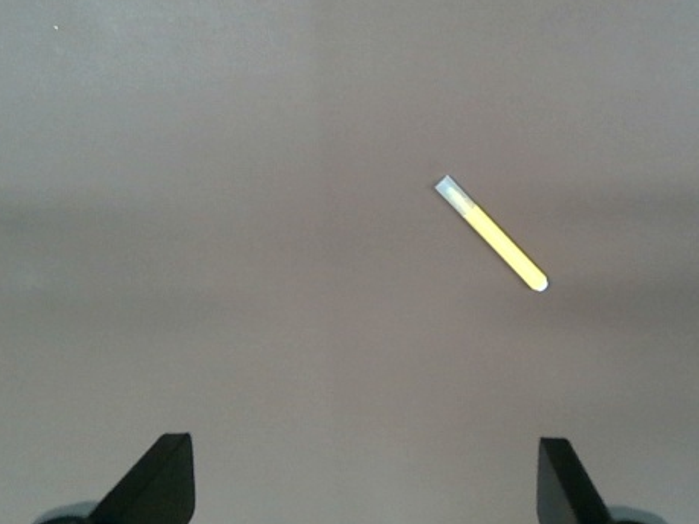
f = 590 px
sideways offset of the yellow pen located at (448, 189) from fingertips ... right by 5cm
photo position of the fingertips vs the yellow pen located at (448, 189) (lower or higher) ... lower
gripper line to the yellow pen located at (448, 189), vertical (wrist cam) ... up by 6cm
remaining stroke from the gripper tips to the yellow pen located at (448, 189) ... 35cm
